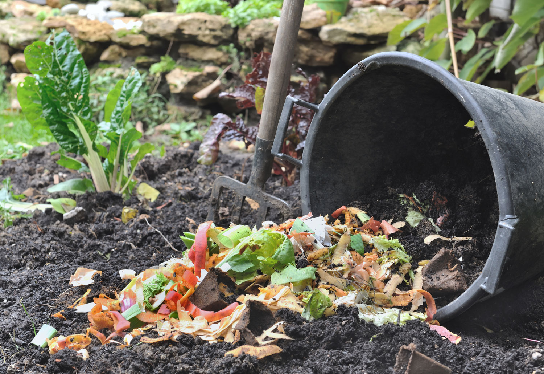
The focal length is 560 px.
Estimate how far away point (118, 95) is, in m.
1.082
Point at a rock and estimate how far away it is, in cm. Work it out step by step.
Position in the image: (304, 45)
Endpoints: (239, 29), (333, 56)
Size in the image = sqrt((333 - 239)^2 + (56 - 29)^2) = 98 px
Actual size: about 28.1 cm
Distance = focal length * actual size / size in the image = 560 * 28.1 / 98 = 160.6 cm
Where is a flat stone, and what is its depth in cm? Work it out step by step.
Position in the image: (188, 27)
Endpoints: (142, 23), (233, 31)
Size in the image = sqrt((233 - 142)^2 + (31 - 23)^2) = 91 px
Actual size: about 27.7 cm
Distance = focal length * actual size / size in the image = 560 * 27.7 / 91 = 170.5 cm
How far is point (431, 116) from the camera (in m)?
0.847
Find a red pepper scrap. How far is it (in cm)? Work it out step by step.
Position in the image: (200, 247)
Endpoints: (195, 275), (204, 222)
Size in the image = sqrt((204 - 195)^2 + (275 - 222)^2) = 54 px
Actual size: about 6.9 cm
Distance = focal length * actual size / size in the image = 560 * 6.9 / 54 = 71.6 cm
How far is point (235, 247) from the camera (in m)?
0.745
